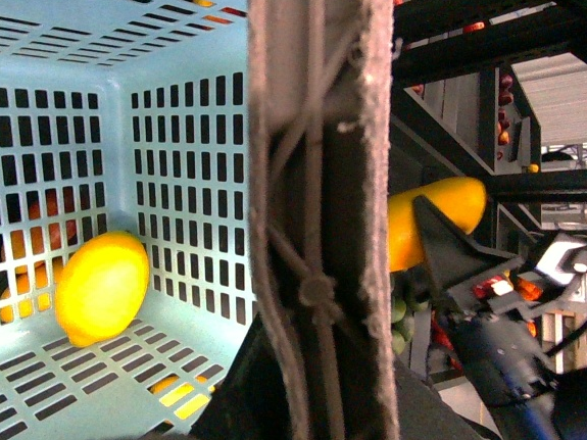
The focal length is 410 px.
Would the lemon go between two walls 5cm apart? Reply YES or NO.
NO
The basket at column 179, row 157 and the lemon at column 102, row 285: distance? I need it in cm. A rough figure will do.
~11cm
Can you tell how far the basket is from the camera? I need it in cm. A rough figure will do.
~30cm
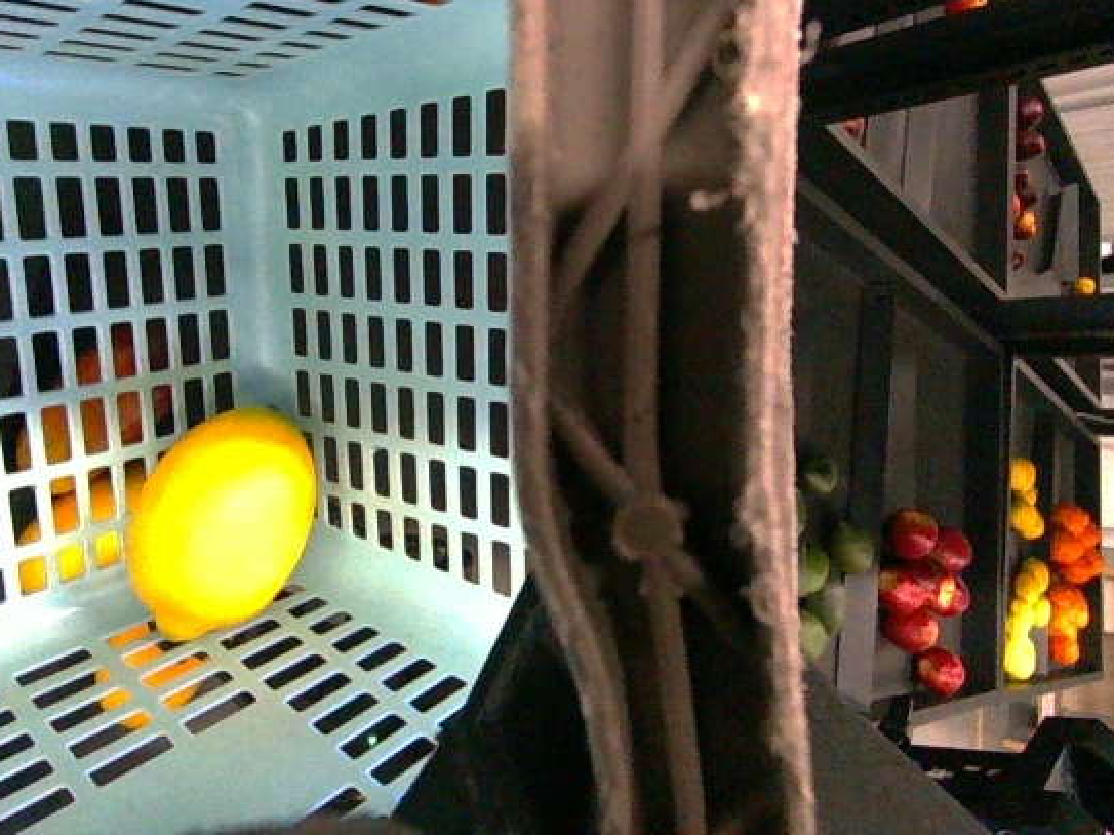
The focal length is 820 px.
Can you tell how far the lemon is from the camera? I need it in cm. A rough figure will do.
~29cm
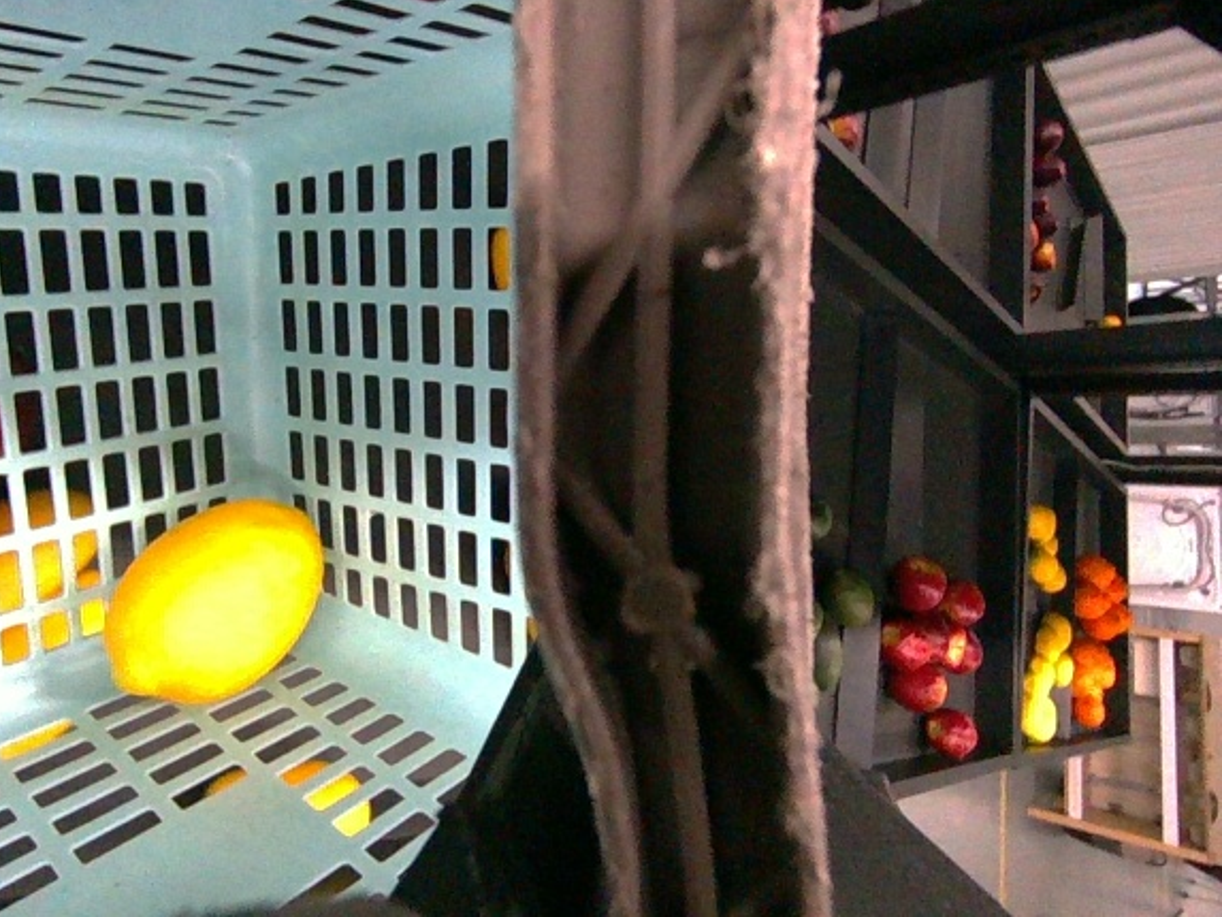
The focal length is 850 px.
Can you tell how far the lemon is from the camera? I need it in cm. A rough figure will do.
~30cm
